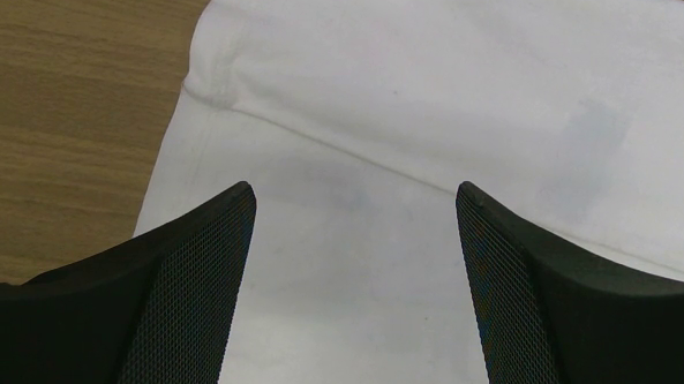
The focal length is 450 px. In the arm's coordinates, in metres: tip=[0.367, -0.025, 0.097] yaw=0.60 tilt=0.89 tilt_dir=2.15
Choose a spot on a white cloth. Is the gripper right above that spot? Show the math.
White cloth: pixel (390, 54)
Going straight down, the gripper lands at: (357, 175)
Error right in the image ≈ 0.017 m
Error up in the image ≈ 0.060 m
Image right, in the arm's axes = (cos(yaw), sin(yaw)) = (cos(0.60), sin(0.60)) = (0.825, 0.565)
Image up, in the arm's axes = (-sin(yaw), cos(yaw)) = (-0.565, 0.825)
Move = error right × image right + error up × image up = 0.017 × (0.825, 0.565) + 0.060 × (-0.565, 0.825) = (-0.020, 0.059) m
New position = tip + move = (0.367, -0.025) + (-0.020, 0.059) = (0.347, 0.034) m
Length of the move = √((-0.020)² + 0.059²) = 0.062 m
Lined up (within 0.02 m)? 0.062 ≥ 0.02, so no
